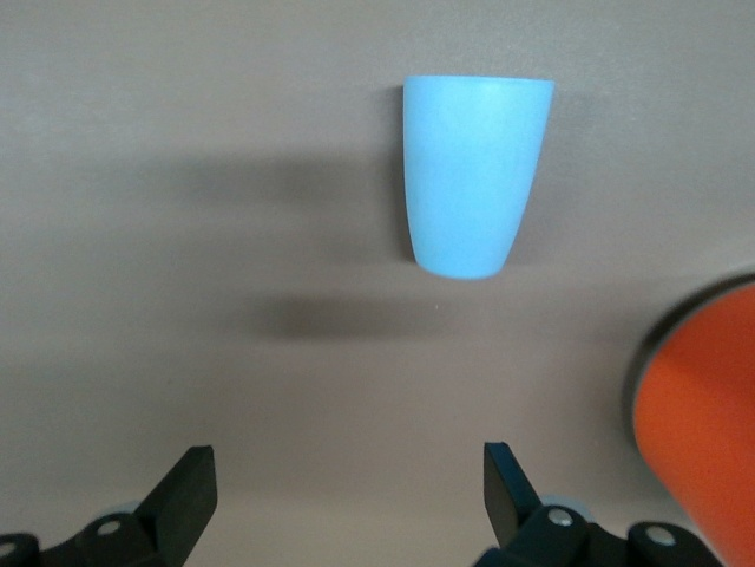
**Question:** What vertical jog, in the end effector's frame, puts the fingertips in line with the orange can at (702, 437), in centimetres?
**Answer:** down: 3.3

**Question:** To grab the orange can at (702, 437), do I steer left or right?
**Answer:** right

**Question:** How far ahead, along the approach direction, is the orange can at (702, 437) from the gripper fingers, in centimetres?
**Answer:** 7.9

